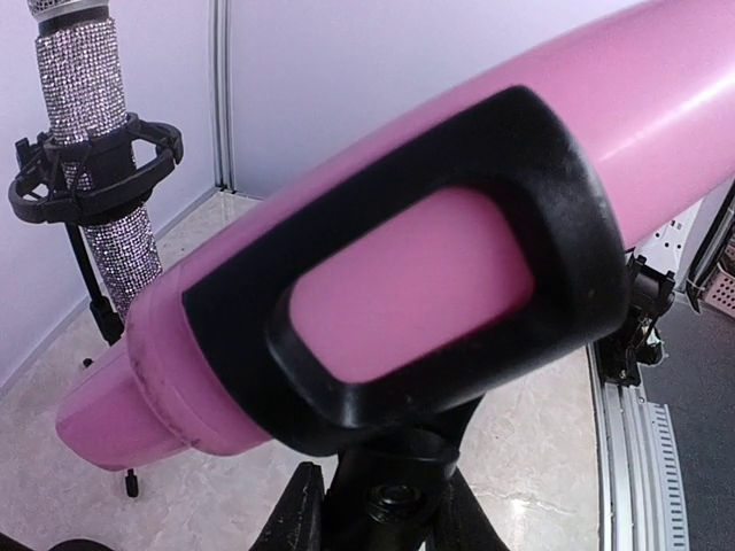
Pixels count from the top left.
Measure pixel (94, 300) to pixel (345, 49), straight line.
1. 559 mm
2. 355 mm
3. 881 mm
1
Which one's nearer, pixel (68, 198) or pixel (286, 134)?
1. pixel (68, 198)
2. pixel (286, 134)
1
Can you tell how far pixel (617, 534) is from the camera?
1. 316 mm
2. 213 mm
1
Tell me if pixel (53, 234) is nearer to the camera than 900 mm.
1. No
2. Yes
2
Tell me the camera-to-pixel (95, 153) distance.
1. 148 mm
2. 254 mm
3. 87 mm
1
